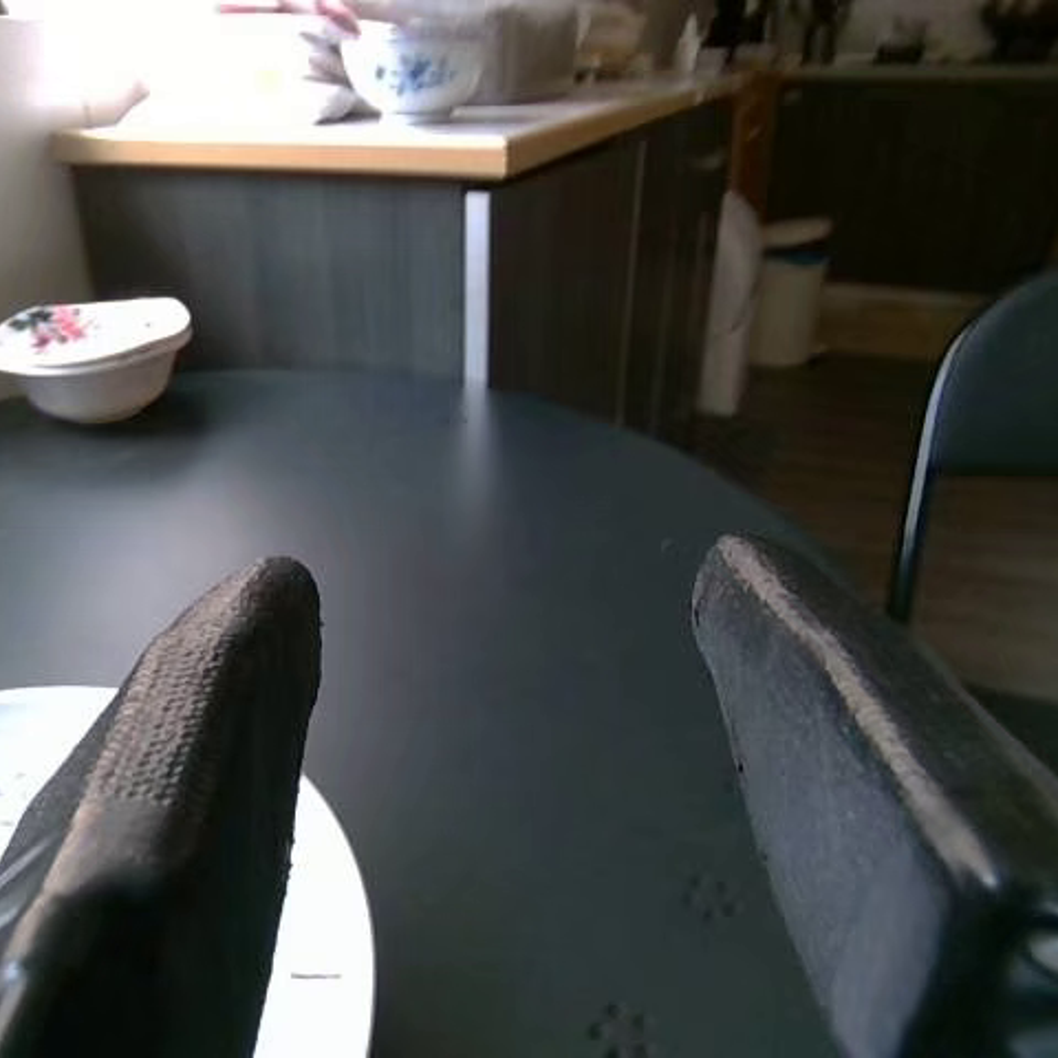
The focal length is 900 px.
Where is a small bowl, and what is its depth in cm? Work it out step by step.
Location: (415, 71)
Edge pixels: (347, 72), (481, 72)
Apparent size = 481 - 347 = 134 px
True size ≈ 10.9 cm
Distance from the camera = focal length * true size / apparent size = 900 * 10.9 / 134 = 73.2 cm
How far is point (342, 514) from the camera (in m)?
0.48
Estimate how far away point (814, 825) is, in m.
0.07
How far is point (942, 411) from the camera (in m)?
0.77
